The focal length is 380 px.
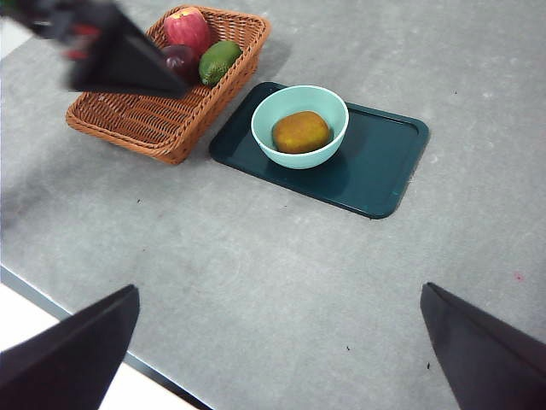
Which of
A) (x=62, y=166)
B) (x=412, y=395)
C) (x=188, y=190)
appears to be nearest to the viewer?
(x=412, y=395)

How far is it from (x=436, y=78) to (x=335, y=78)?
0.478ft

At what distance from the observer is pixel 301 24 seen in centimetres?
68.0

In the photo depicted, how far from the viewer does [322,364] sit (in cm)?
37.1

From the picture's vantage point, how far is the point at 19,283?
467 mm

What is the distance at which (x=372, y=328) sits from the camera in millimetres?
384

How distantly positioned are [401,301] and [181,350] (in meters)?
0.23

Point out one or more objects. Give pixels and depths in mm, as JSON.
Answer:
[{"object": "dark purple fruit", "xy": [181, 58], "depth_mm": 560}, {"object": "red apple", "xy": [189, 26], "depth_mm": 586}, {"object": "wicker basket", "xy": [146, 120], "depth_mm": 580}, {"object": "green fruit", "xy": [219, 60], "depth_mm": 557}, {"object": "teal bowl", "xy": [304, 97], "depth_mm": 508}, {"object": "desk", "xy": [257, 257], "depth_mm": 442}]

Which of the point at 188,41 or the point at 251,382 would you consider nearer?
the point at 251,382

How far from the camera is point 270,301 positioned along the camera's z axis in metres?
0.41

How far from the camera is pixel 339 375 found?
36.4 centimetres

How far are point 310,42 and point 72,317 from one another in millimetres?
635

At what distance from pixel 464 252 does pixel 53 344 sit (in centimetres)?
41.3

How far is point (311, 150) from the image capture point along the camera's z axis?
48.1 cm

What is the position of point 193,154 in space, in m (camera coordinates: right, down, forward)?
(-0.122, -0.070, 0.542)

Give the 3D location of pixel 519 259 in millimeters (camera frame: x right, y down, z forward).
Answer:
(250, 58, 403)

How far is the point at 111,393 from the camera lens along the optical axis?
1.257 ft

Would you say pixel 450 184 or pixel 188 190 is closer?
pixel 450 184
